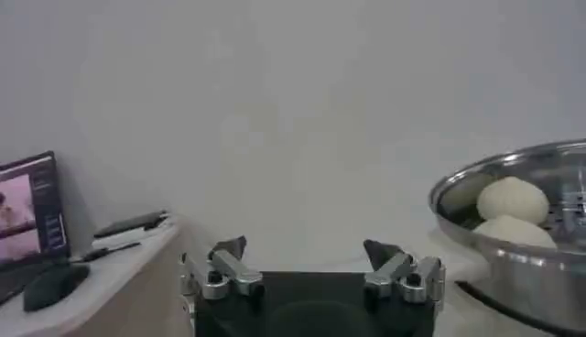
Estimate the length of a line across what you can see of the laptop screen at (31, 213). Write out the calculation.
Real size: about 23.1 cm
Edge pixels: (26, 158), (35, 256)
Size in the image = sqrt((35 - 26)^2 + (256 - 158)^2) = 98 px
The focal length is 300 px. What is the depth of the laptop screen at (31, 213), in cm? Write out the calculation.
Distance = focal length * real size / size in the image = 300 * 23.1 / 98 = 70.7 cm
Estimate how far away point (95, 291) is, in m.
0.457
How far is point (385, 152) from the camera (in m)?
0.668
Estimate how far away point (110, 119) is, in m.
0.700
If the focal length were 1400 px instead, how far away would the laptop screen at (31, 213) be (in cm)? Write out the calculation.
Distance = focal length * real size / size in the image = 1400 * 23.1 / 98 = 330.0 cm
